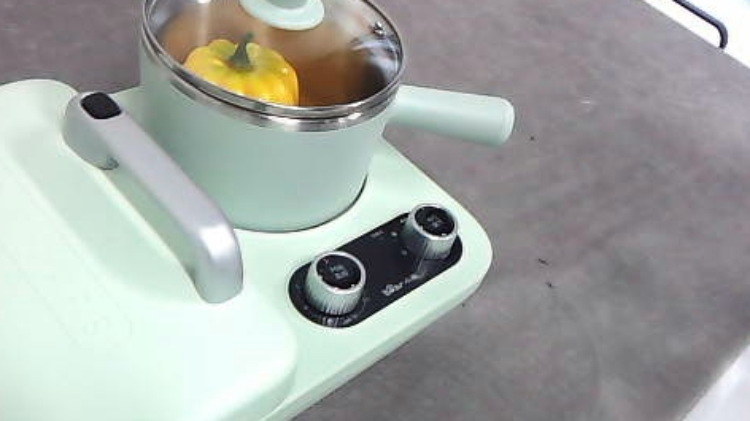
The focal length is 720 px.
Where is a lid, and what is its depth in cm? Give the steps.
Pixel: (272, 18)
Opposite edges: (144, 12), (403, 54)
Size in the image = sqrt((403 - 144)^2 + (54 - 12)^2) = 262 px
Real size ≈ 15.2 cm
Depth = focal length * real size / size in the image = 720 * 15.2 / 262 = 41.8 cm
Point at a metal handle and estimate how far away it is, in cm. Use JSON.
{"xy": [159, 197], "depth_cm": 35.0}
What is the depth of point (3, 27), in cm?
60.4
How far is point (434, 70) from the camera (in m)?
0.704
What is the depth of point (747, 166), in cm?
71.4
